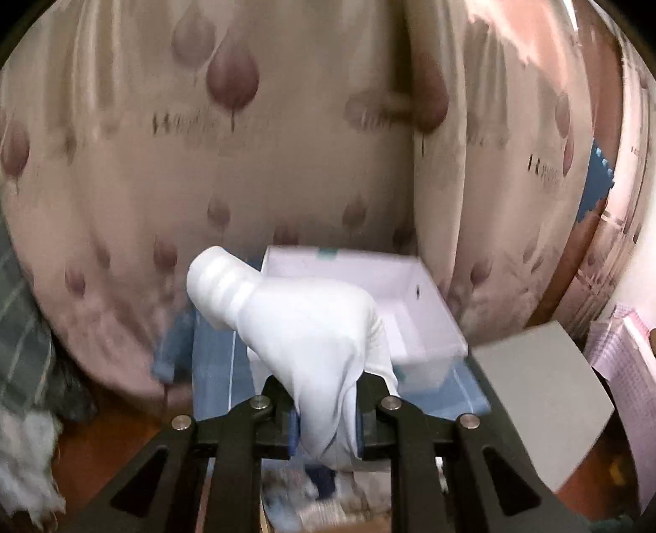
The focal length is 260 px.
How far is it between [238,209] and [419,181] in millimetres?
359

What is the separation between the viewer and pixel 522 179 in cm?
42.2

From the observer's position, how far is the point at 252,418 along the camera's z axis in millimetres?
70

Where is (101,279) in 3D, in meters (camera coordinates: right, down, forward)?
(-0.495, 0.019, 0.404)

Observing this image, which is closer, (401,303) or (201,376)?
(201,376)

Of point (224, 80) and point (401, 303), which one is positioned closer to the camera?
point (224, 80)

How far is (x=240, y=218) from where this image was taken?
1.735 feet

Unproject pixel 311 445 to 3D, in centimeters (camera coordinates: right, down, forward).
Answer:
(-0.6, 6.9, 8.2)

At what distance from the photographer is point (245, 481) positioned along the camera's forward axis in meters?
0.045

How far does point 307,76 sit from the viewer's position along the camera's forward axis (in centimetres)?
34.7

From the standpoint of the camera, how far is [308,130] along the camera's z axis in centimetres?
41.2

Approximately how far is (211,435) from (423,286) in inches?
16.69

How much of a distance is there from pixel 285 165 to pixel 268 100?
5.13 inches

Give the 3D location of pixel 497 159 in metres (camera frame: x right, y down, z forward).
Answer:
(0.333, -0.216, 0.397)

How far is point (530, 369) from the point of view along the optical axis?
1.456ft

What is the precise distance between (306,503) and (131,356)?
557mm

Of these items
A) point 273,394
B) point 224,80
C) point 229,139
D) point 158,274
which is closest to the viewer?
point 273,394

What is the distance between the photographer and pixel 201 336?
0.412 metres

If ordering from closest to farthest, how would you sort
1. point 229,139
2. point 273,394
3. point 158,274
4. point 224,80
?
point 273,394 < point 224,80 < point 229,139 < point 158,274

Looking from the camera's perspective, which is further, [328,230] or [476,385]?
[328,230]

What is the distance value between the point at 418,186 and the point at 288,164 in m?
0.241

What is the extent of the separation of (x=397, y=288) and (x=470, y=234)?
20.3 centimetres

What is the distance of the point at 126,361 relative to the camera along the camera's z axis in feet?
1.647
